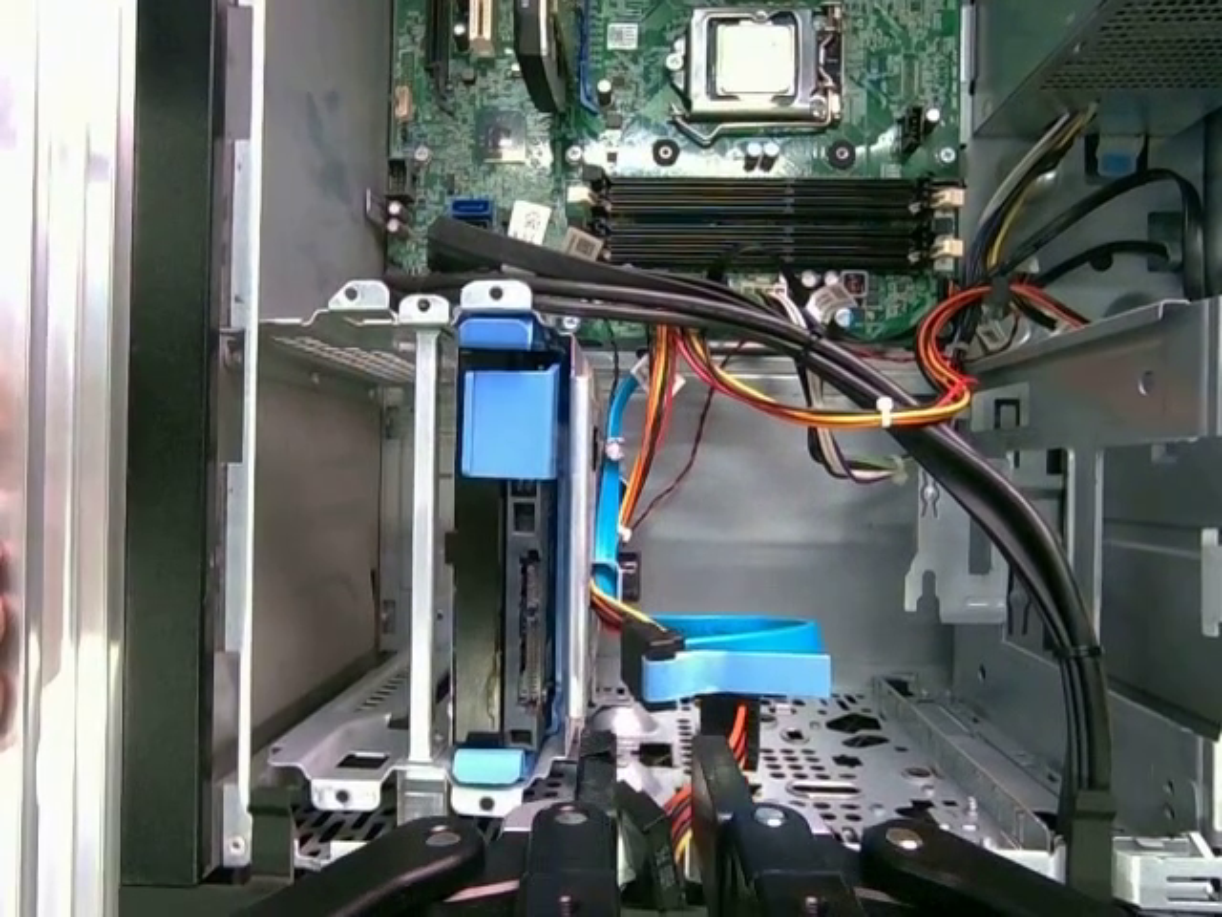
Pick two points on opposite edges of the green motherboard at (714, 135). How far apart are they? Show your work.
True span ≈ 24.4 cm
Edge pixels: (392, 135), (959, 135)
Span in pixels = 959 − 392 = 567 px
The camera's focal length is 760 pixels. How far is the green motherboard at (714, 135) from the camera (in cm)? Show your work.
Distance from the camera = focal length × true span / span in pixels = 760 × 24.4 / 567 = 32.7 cm
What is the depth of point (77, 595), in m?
0.352
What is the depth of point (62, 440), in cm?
35.4
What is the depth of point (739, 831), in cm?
10.5
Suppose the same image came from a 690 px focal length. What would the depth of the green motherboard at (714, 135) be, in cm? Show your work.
Distance from the camera = focal length × true span / span in pixels = 690 × 24.4 / 567 = 29.7 cm
